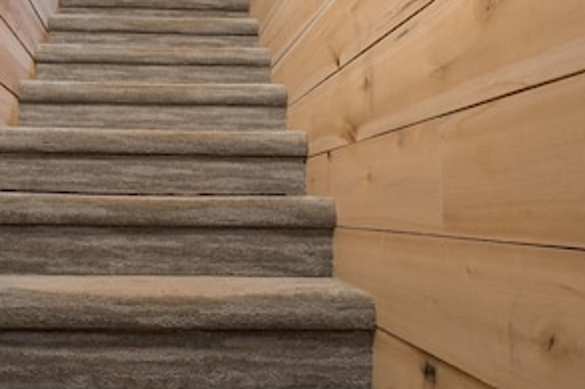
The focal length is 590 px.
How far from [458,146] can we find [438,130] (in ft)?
0.23

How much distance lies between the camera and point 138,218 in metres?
1.42

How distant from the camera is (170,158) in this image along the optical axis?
169 centimetres

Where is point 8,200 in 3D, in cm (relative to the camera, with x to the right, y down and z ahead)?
(-69, 2, 134)

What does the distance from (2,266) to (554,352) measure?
1131 mm

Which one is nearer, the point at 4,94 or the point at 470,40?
the point at 470,40

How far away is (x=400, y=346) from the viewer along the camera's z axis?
117 centimetres

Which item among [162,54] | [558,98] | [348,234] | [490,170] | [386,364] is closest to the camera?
[558,98]

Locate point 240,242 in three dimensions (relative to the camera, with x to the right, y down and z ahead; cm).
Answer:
(-14, 11, 148)

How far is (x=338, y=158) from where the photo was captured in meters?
1.53

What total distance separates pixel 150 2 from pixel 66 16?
1.81ft

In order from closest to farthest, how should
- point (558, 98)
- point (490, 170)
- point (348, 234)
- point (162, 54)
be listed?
point (558, 98), point (490, 170), point (348, 234), point (162, 54)

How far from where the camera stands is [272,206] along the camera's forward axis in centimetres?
150

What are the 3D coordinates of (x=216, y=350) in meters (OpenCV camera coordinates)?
(-0.16, 0.30, 1.20)

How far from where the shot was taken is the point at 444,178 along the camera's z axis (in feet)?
3.40

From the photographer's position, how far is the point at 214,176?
5.64 ft

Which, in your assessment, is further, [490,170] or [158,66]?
[158,66]

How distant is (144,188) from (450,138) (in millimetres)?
935

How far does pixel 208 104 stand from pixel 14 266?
896 millimetres

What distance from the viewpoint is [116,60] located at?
222 centimetres

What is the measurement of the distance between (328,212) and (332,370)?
399 millimetres

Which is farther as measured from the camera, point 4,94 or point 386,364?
point 4,94

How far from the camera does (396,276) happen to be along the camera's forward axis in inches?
47.6
